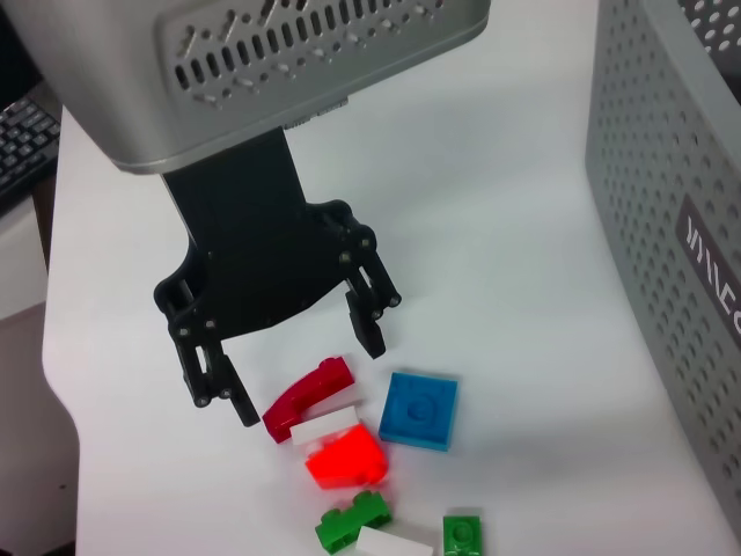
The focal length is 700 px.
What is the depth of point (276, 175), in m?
0.228
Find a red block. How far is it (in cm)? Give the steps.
Position in the image: (332, 377)
Endpoints: (268, 430), (345, 364)
Apparent size = sqrt((345 - 268)**2 + (430 - 364)**2) = 101 px
Physical size ~ 4.7 cm
Depth = focal length * physical size / apparent size = 700 * 4.7 / 101 = 32.6 cm
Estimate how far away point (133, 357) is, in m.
0.374
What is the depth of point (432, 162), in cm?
41.0
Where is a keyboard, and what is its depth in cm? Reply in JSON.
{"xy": [29, 132], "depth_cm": 76.5}
